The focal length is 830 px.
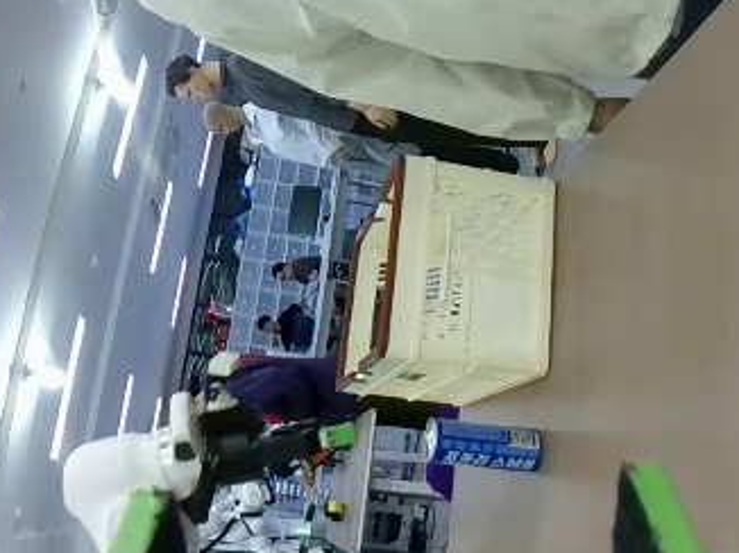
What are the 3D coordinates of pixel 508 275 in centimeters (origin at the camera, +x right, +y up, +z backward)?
(16.8, 0.1, -98.5)

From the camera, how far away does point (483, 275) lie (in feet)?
3.212

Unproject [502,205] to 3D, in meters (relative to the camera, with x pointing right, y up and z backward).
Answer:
(0.166, 0.088, -1.016)

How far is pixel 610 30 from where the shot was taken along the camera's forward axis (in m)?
0.769

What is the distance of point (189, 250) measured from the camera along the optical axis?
561.7cm

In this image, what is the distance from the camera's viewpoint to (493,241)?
3.273ft

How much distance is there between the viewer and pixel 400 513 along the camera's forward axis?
10.371 feet

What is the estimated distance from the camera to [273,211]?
564.0cm

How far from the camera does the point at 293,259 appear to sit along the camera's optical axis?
560.3 centimetres

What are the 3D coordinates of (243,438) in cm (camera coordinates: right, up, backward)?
(-13.3, -17.4, -86.3)

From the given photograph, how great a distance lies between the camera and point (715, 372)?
61.6 centimetres

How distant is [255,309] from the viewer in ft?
18.126
